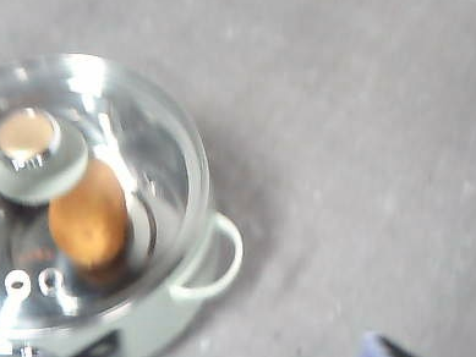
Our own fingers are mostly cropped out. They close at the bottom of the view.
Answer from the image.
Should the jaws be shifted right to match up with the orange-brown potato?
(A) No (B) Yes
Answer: A
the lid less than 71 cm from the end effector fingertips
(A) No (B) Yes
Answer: B
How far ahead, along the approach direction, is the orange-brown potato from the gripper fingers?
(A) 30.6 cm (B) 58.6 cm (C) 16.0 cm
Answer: A
